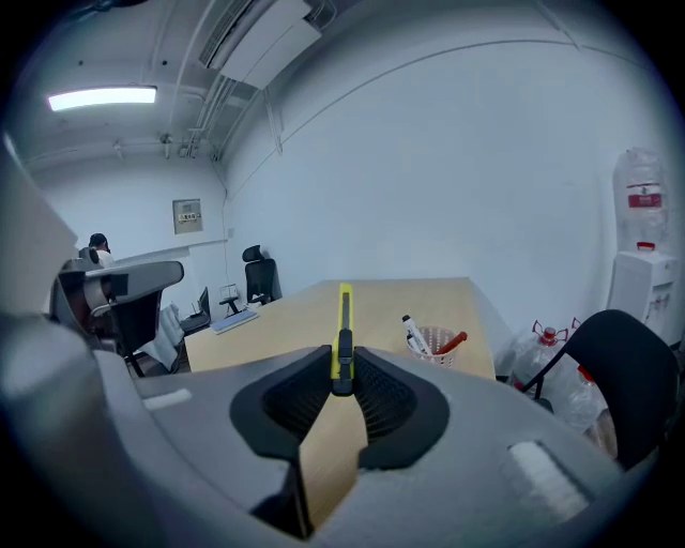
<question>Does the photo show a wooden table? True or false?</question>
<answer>true</answer>
